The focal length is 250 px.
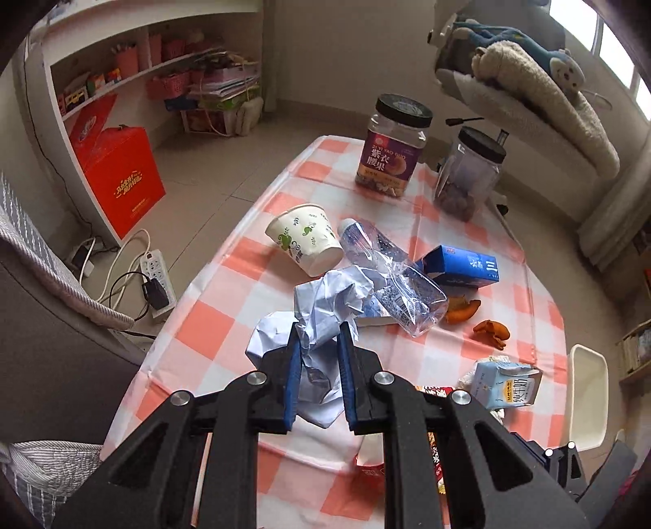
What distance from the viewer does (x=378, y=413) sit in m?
0.066

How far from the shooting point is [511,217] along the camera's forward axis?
922 mm

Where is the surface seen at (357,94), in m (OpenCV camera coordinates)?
(0.186, -0.878, 1.027)

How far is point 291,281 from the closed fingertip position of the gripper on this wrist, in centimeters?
19.0

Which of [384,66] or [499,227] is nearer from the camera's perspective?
[499,227]

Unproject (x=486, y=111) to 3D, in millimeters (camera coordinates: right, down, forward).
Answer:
(332, -316, 343)

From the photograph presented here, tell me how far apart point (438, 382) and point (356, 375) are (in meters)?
0.239

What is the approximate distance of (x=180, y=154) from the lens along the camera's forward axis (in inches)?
37.16

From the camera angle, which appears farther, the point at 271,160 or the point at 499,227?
the point at 271,160

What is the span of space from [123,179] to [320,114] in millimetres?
1025

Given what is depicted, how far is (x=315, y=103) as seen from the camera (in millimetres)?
1126

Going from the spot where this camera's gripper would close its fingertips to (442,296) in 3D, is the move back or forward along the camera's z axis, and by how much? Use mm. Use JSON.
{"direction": "forward", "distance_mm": 95}

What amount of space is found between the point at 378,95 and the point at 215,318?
1238 mm

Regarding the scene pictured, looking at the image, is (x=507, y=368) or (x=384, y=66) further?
(x=384, y=66)

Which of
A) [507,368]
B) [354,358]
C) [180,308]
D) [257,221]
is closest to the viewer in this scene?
[354,358]

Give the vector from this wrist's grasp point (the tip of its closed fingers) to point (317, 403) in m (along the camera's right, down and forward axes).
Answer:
(-0.001, 0.035, -0.013)

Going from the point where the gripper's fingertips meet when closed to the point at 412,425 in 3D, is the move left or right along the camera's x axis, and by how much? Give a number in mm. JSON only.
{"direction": "right", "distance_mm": 25}

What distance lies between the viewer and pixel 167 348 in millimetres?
245

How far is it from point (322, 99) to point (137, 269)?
3.803 feet

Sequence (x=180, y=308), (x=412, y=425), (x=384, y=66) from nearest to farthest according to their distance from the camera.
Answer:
(x=412, y=425)
(x=180, y=308)
(x=384, y=66)

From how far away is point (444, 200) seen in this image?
0.423 meters

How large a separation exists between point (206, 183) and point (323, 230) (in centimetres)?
72.6

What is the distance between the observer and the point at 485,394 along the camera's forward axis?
0.201 m

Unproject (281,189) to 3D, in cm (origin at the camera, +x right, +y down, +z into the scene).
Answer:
(-6.7, -14.0, 41.7)

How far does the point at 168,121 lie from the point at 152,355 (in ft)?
4.284

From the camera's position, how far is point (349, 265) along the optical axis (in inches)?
13.37

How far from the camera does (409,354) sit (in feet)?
0.900
